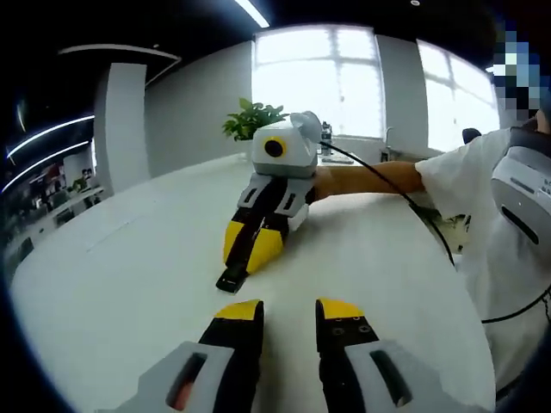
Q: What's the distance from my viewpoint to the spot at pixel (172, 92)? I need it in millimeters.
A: 2122
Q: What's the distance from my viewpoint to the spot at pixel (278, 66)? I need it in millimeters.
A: 1851
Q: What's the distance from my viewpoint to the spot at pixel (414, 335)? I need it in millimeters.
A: 89
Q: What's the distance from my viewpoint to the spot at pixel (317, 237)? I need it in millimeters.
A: 231
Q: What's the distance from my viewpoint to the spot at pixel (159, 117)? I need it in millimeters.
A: 2193
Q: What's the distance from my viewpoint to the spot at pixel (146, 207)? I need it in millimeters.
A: 377
